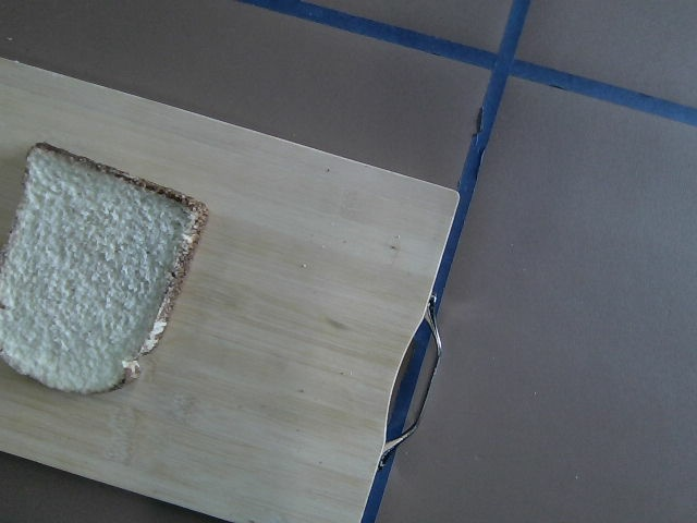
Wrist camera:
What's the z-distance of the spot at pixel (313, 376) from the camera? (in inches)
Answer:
12 in.
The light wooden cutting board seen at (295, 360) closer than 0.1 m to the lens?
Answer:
No.
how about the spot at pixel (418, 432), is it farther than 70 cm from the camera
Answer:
No.
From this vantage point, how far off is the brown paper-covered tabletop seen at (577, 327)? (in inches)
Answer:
13 in.
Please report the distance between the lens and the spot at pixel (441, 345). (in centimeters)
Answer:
32 cm.
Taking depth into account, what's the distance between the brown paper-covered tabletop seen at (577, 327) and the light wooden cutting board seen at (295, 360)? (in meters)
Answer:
0.18 m.
